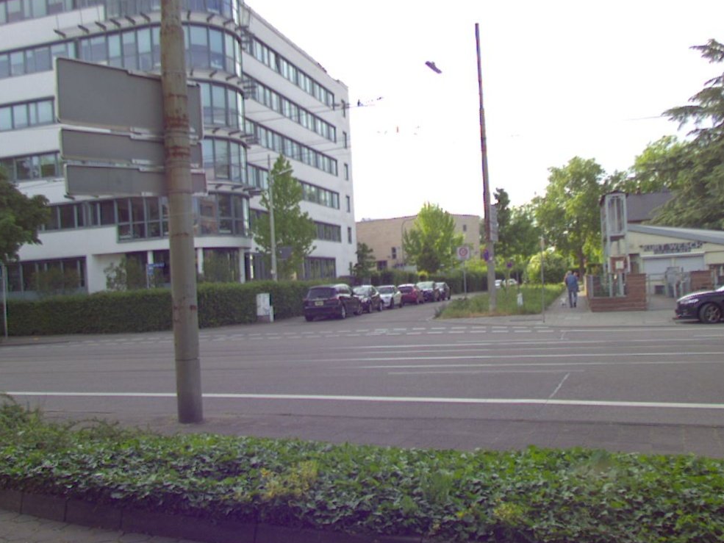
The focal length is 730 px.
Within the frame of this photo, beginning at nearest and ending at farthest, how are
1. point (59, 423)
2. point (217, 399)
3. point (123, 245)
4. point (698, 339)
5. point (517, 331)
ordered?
point (59, 423), point (217, 399), point (698, 339), point (517, 331), point (123, 245)

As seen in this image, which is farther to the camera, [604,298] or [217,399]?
[604,298]

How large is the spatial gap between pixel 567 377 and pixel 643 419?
341cm

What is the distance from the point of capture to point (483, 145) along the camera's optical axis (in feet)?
101

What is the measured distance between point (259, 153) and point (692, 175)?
44153 millimetres

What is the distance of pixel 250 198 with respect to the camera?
45518 millimetres

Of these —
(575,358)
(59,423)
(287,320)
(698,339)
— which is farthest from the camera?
(287,320)

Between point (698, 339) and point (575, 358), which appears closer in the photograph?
point (575, 358)

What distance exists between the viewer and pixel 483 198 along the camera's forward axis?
30.8 m

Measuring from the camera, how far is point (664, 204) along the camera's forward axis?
77.3m

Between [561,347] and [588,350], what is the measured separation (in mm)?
1098

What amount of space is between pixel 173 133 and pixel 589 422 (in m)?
6.01

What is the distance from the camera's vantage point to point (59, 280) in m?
39.7

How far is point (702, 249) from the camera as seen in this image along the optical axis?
41.7 metres

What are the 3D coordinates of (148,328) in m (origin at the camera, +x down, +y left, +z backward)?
(2.42, 9.37, -31.83)

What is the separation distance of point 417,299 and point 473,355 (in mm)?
34783

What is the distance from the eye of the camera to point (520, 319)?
28921 millimetres

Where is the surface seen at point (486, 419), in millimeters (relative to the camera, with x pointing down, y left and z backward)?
(1834, -1575, -9385)

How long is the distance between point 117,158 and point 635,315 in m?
22.9

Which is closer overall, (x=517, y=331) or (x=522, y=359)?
(x=522, y=359)

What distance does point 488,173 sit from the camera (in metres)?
30.9

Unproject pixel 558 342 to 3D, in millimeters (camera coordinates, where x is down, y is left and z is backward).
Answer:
(1757, -4980, -18823)

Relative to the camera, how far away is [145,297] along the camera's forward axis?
104ft
